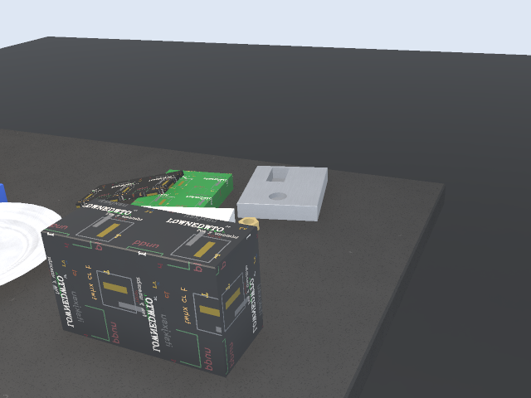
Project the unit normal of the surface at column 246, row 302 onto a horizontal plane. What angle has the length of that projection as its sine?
90 deg.
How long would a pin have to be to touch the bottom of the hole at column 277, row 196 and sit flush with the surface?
0.006 m.
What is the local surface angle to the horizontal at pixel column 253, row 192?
0 deg.
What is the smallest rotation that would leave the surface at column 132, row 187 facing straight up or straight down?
14 deg.
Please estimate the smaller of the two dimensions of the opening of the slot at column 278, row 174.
0.023 m.
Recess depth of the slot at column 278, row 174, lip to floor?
0.015 m.
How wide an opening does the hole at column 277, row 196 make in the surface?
0.021 m.
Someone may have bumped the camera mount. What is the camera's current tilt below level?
25 deg.
